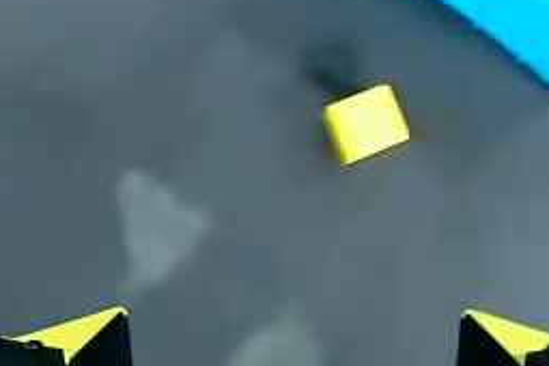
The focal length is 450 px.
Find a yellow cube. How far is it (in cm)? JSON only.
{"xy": [364, 121], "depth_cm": 21.9}
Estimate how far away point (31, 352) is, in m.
0.07
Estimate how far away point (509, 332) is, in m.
0.09
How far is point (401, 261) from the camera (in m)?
0.24
